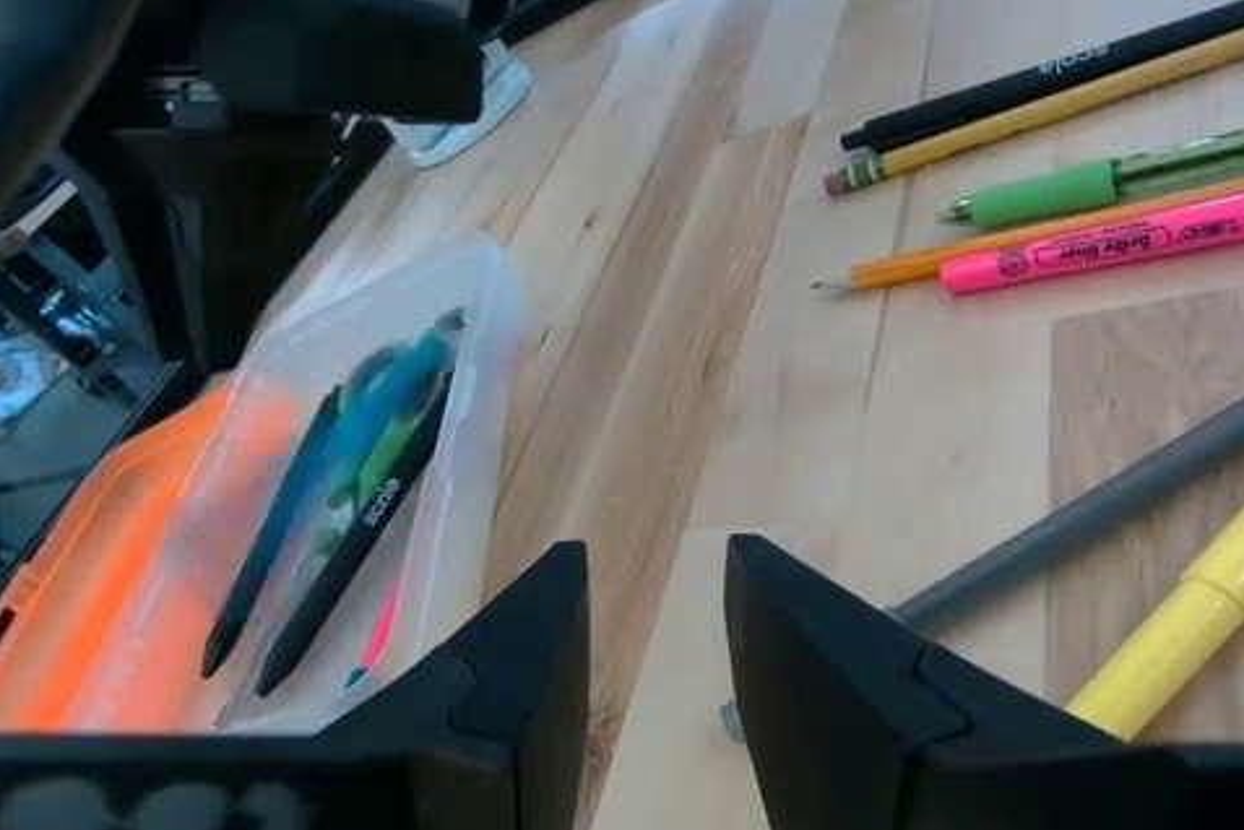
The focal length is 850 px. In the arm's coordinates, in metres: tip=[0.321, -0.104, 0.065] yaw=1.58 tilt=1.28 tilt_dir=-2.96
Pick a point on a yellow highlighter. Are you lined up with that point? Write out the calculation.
Yellow highlighter: at (1242, 568)
Going straight down, the gripper lands at: (850, 823)
Error right in the picture: about 0.075 m
Error up in the picture: about 0.019 m
Picture right, in the arm's axes = (cos(yaw), sin(yaw)) = (cos(1.58), sin(1.58)) = (-0.009, 1.000)
Picture up, in the arm's axes = (-sin(yaw), cos(yaw)) = (-1.000, -0.009)
Move = error right * picture right + error up * picture up = 0.075 * (-0.009, 1.000) + 0.019 * (-1.000, -0.009) = (-0.020, 0.075) m
New position = tip + move = (0.321, -0.104) + (-0.020, 0.075) = (0.301, -0.029) m
Length of the move = sqrt((-0.020)^2 + 0.075^2) = 0.078 m
Lined up (within 0.02 m)? 0.078 >= 0.02, so no
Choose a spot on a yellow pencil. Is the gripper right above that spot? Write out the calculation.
Yellow pencil: at (1102, 92)
Going straight down, the gripper lands at: (850, 823)
Error right in the picture: about 0.124 m
Error up in the picture: about 0.177 m
Picture right, in the arm's axes = (cos(yaw), sin(yaw)) = (cos(1.58), sin(1.58)) = (-0.009, 1.000)
Picture up, in the arm's axes = (-sin(yaw), cos(yaw)) = (-1.000, -0.009)
Move = error right * picture right + error up * picture up = 0.124 * (-0.009, 1.000) + 0.177 * (-1.000, -0.009) = (-0.178, 0.122) m
New position = tip + move = (0.321, -0.104) + (-0.178, 0.122) = (0.143, 0.018) m
Length of the move = sqrt((-0.178)^2 + 0.122^2) = 0.216 m
Lined up (within 0.02 m)? 0.216 >= 0.02, so no
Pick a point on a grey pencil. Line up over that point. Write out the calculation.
Grey pencil: at (1167, 477)
Going straight down, the gripper lands at: (850, 823)
Error right in the picture: about 0.075 m
Error up in the picture: about 0.045 m
Picture right, in the arm's axes = (cos(yaw), sin(yaw)) = (cos(1.58), sin(1.58)) = (-0.009, 1.000)
Picture up, in the arm's axes = (-sin(yaw), cos(yaw)) = (-1.000, -0.009)
Move = error right * picture right + error up * picture up = 0.075 * (-0.009, 1.000) + 0.045 * (-1.000, -0.009) = (-0.046, 0.075) m
New position = tip + move = (0.321, -0.104) + (-0.046, 0.075) = (0.275, -0.029) m
Length of the move = sqrt((-0.046)^2 + 0.075^2) = 0.088 m
Lined up before the move (within 0.02 m)? 0.088 >= 0.02, so no
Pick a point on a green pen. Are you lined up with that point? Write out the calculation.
Green pen: at (1180, 170)
Going straight down, the gripper lands at: (850, 823)
Error right in the picture: about 0.119 m
Error up in the picture: about 0.127 m
Picture right, in the arm's axes = (cos(yaw), sin(yaw)) = (cos(1.58), sin(1.58)) = (-0.009, 1.000)
Picture up, in the arm's axes = (-sin(yaw), cos(yaw)) = (-1.000, -0.009)
Move = error right * picture right + error up * picture up = 0.119 * (-0.009, 1.000) + 0.127 * (-1.000, -0.009) = (-0.128, 0.118) m
New position = tip + move = (0.321, -0.104) + (-0.128, 0.118) = (0.193, 0.014) m
Length of the move = sqrt((-0.128)^2 + 0.118^2) = 0.174 m
Lined up (within 0.02 m)? 0.174 >= 0.02, so no
